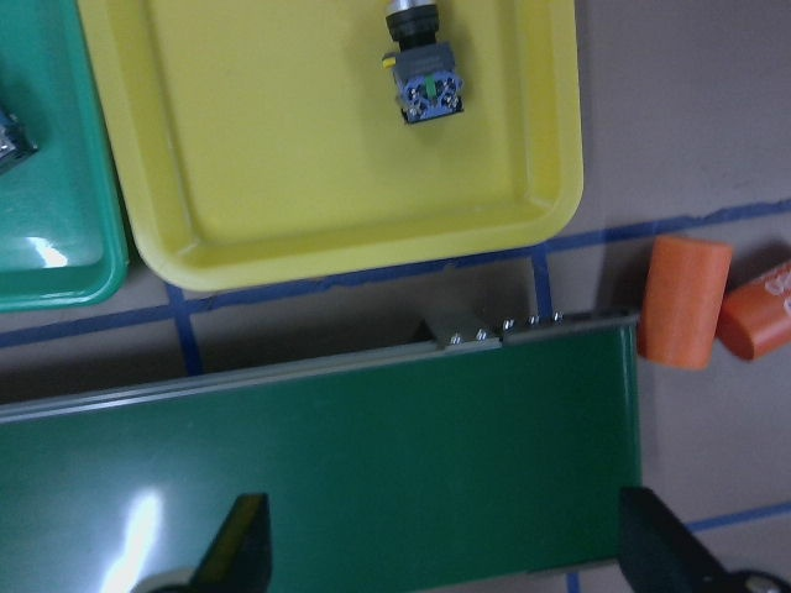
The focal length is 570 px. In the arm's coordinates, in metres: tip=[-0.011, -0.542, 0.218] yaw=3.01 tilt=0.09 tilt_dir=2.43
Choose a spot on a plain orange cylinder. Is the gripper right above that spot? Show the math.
Plain orange cylinder: at (687, 274)
Where the gripper would land: (397, 354)
Error right in the image ≈ 0.178 m
Error up in the image ≈ 0.036 m
Image right, in the arm's axes = (cos(yaw), sin(yaw)) = (cos(3.01), sin(3.01)) = (-0.991, 0.131)
Image up, in the arm's axes = (-sin(yaw), cos(yaw)) = (-0.131, -0.991)
Move = error right × image right + error up × image up = 0.178 × (-0.991, 0.131) + 0.036 × (-0.131, -0.991) = (-0.181, -0.012) m
New position = tip + move = (-0.011, -0.542) + (-0.181, -0.012) = (-0.192, -0.554) m
Length of the move = √((-0.181)² + (-0.012)²) = 0.181 m
Lined up (within 0.02 m)? 0.181 ≥ 0.02, so no
